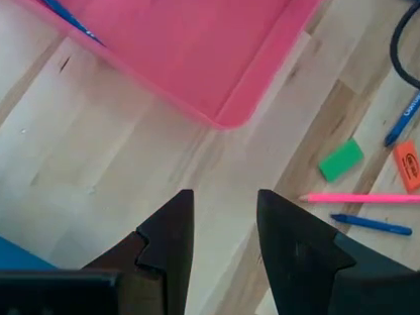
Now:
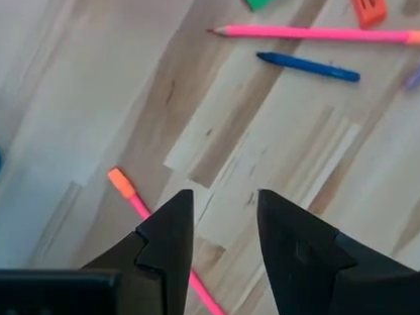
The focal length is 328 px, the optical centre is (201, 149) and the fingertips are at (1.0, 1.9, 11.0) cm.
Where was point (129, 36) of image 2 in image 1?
[232, 202]
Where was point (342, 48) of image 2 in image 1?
[395, 209]
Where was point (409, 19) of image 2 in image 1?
out of view
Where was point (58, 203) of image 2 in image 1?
out of view
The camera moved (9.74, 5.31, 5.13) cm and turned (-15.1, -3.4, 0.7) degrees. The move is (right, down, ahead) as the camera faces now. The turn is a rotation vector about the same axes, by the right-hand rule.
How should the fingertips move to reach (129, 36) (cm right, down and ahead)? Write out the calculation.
Same point in image 1: (232, 202)
Lens distortion: small
Without the rotation = (232, 202) rotated by (15.1, 3.4, -0.7) degrees = (252, 115)
Shift in x = 252 - 129 = 123 px
Pixels from centre = 252 - 201 = 51 px
Depth = (focal length * move right - pixels from centre * move ahead) / shift = (328 * 9.74 - 51 * 5.13) / 123 = (3194.72 - 261.63) / 123 = 2933.09 / 123 = 23.8 cm
Right of the camera = (x - centre x) * depth / focal length = (129 - 201) * 23.8 / 328 = -5.2 cm
Down from the camera = (y - centre y) * depth / focal length = (36 - 149) * 23.8 / 328 = -8.2 cm
Offset = (right, down, depth) - fingertips = (-5.2, -8.2, 23.8) - (1.0, 1.9, 11.0) = (-6.2, -10.1, 12.8) cm
Between the fingers? no
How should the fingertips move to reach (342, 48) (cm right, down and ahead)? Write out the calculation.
Same point in image 1: (395, 209)
Lens distortion: small
Without the rotation = (395, 209) rotated by (15.1, 3.4, -0.7) degrees = (420, 120)
Shift in x = 420 - 342 = 78 px
Pixels from centre = 420 - 201 = 219 px
Depth = (focal length * move right - pixels from centre * move ahead) / shift = (328 * 9.74 - 219 * 5.13) / 78 = (3194.72 - 1123.47) / 78 = 2071.25 / 78 = 26.6 cm
Right of the camera = (x - centre x) * depth / focal length = (342 - 201) * 26.6 / 328 = 11.4 cm
Down from the camera = (y - centre y) * depth / focal length = (48 - 149) * 26.6 / 328 = -8.2 cm
Offset = (right, down, depth) - fingertips = (11.4, -8.2, 26.6) - (1.0, 1.9, 11.0) = (10.4, -10.1, 15.6) cm
Between the fingers? no
